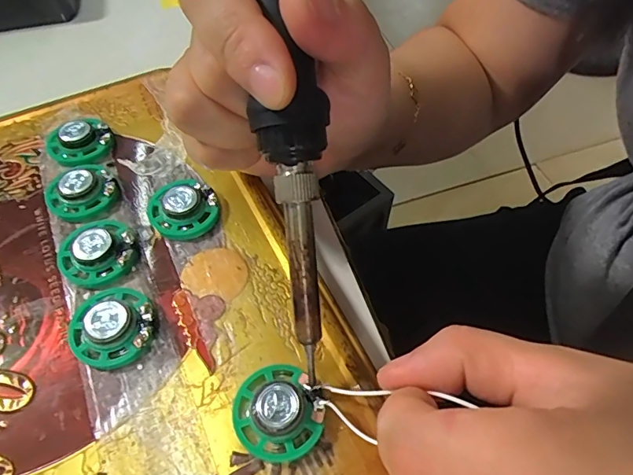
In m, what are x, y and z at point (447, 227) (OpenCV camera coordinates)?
(0.124, -0.009, 0.439)

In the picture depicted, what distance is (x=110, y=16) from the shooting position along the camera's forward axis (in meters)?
0.292

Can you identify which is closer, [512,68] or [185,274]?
[185,274]

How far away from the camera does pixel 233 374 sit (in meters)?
0.148

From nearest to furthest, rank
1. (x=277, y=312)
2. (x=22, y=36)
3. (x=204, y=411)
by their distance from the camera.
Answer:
(x=204, y=411), (x=277, y=312), (x=22, y=36)

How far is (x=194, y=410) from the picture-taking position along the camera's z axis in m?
0.142

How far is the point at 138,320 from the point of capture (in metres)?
0.152

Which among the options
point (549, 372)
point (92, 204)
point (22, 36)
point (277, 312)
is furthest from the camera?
point (22, 36)

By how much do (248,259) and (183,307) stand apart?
0.097ft

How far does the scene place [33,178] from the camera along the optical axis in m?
0.197

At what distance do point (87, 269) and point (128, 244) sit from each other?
0.017 metres

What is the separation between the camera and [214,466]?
0.436ft

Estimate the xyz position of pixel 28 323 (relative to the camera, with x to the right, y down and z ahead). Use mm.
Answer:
(-101, 30, 158)

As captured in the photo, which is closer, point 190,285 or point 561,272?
point 190,285

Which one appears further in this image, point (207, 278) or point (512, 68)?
point (512, 68)

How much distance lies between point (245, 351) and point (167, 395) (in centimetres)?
2.8

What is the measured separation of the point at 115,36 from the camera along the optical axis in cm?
29.9

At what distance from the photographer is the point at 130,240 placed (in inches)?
6.76

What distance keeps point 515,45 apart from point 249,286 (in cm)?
23.5

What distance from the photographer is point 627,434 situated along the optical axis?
81 mm

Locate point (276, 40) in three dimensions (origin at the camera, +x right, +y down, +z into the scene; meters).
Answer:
(-0.010, -0.047, 0.110)

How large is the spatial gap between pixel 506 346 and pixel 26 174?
0.663 ft

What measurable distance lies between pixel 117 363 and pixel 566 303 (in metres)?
0.280
